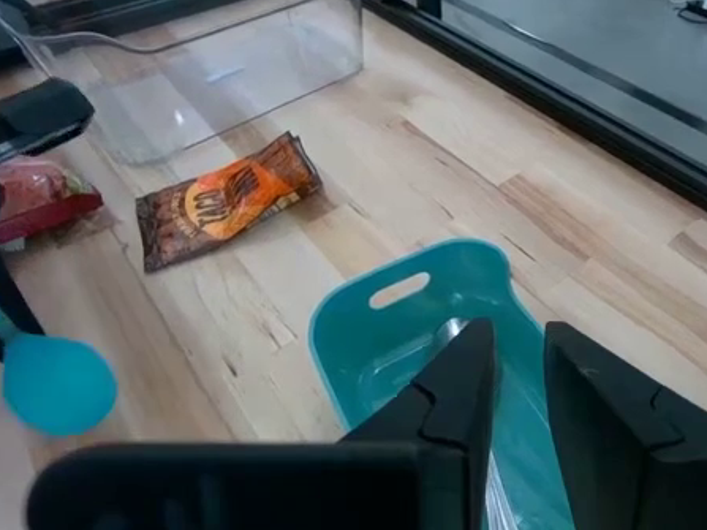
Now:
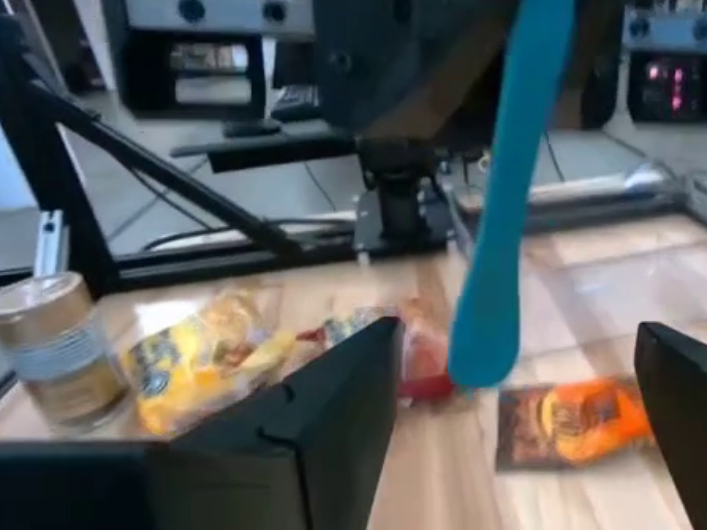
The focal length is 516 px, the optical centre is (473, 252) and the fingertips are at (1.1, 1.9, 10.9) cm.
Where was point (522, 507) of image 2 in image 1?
[181, 297]
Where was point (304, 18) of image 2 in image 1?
out of view
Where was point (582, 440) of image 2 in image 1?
[230, 218]
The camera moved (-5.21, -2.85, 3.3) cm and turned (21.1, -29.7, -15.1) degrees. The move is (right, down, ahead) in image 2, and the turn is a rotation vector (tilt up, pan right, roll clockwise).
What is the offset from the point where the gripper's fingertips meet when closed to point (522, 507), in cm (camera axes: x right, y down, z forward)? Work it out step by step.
In image 1: (181, 297)
Lens distortion: small
Without the rotation = (181, 297) rotated by (-21.1, 29.7, 15.1) degrees = (439, 443)
Disparity in x = 439 - 522 = -83 px
Pixels from centre = 439 - 473 = -34 px
Depth = (focal length * move right - pixels from centre * move ahead) / disparity = (516 * (-5.21) - (-34) * 3.3) / (-83) = (-2688.36 - (-112.2)) / (-83) = -2576.16 / (-83) = 31.0 cm
Right of the camera = (x - centre x) * depth / focal length = (522 - 473) * 31.0 / 516 = 2.9 cm
Down from the camera = (y - centre y) * depth / focal length = (507 - 252) * 31.0 / 516 = 15.3 cm
From the fingertips = (right, down, depth) - fingertips = (2.9, 15.3, 31.0) - (1.1, 1.9, 10.9) = (1.8, 13.4, 20.1) cm
Would the fingertips close on that exact spot? no
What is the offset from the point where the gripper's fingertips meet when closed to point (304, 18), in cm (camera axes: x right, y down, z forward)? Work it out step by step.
In image 1: out of view, so can't triangulate
Depth by eye: about 13.3 cm
Right of the camera = (x - centre x) * depth / focal length = (304 - 473) * 13.3 / 516 = -4.4 cm
Down from the camera = (y - centre y) * depth / focal length = (18 - 252) * 13.3 / 516 = -6.0 cm
From the fingertips = (right, down, depth) - fingertips = (-4.4, -6.0, 13.3) - (1.1, 1.9, 10.9) = (-5.5, -7.9, 2.4) cm
Would the fingertips close on that exact spot? no
